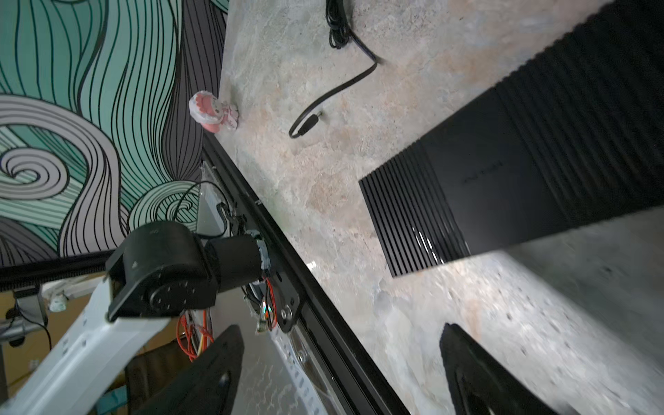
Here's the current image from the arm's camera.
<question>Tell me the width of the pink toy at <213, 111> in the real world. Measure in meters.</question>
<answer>A gripper closing on the pink toy at <213, 111> needs an opening of about 0.044m.</answer>
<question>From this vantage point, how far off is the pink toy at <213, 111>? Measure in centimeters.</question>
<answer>The distance between the lens and the pink toy at <213, 111> is 32.9cm.</answer>
